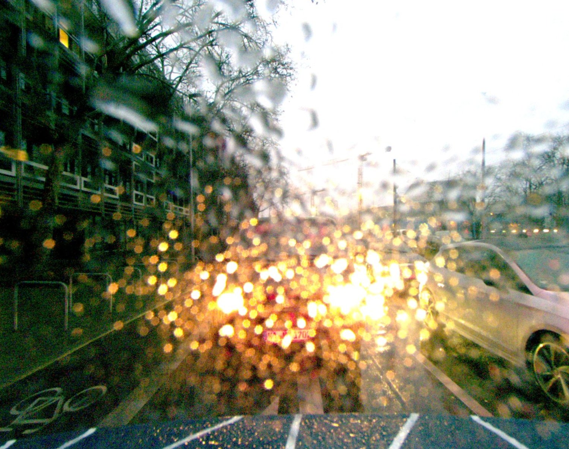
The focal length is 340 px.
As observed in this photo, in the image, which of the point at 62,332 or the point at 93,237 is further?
the point at 93,237

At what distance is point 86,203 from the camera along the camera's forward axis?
954 inches

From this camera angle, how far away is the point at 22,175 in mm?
17104

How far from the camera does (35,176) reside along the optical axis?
1963 centimetres

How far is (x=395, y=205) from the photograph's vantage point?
109ft

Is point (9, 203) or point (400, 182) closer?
point (9, 203)

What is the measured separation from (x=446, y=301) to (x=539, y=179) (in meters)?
76.0

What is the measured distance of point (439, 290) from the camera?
495cm

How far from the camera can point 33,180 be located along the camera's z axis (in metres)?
17.9

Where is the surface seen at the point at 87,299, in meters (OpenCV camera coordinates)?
(-5.51, 2.13, 9.84)

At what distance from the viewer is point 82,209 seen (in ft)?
71.8

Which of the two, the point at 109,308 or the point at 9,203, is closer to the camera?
the point at 109,308

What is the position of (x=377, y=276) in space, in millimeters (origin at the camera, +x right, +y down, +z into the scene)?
(2722, 1527, 9777)

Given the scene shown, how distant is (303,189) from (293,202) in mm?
3085

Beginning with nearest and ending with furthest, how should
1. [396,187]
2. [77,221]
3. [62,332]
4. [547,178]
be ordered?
1. [62,332]
2. [77,221]
3. [396,187]
4. [547,178]

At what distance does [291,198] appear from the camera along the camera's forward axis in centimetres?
6194

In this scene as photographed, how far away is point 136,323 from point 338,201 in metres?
62.6

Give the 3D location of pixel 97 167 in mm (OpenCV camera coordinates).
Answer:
(-13621, -4057, 26193)

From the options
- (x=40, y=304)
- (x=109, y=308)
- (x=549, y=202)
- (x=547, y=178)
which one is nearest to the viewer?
(x=109, y=308)

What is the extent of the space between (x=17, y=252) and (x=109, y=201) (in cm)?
667

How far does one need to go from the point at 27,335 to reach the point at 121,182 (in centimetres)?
2639

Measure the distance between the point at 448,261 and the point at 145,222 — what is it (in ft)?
100

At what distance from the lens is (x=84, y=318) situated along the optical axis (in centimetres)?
754
